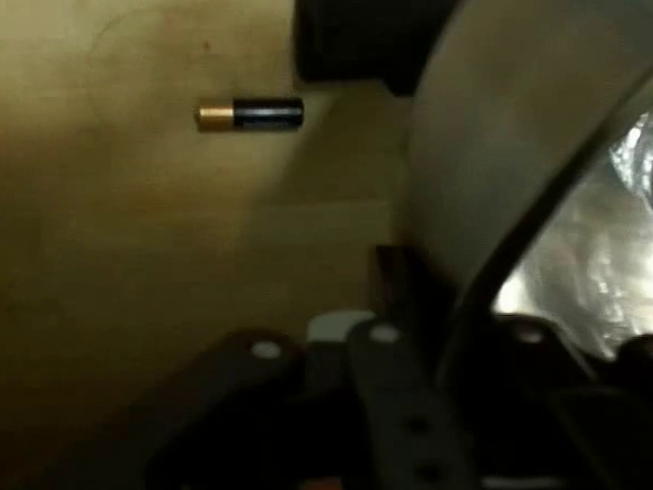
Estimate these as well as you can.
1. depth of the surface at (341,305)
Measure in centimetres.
About 45.7 centimetres.
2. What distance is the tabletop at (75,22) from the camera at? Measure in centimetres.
About 34.8 centimetres.
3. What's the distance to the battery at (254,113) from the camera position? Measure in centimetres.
About 37.9 centimetres.
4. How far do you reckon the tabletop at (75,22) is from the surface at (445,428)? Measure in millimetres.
About 305 millimetres.
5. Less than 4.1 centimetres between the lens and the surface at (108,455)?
No.
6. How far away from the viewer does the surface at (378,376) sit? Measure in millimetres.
About 115 millimetres.
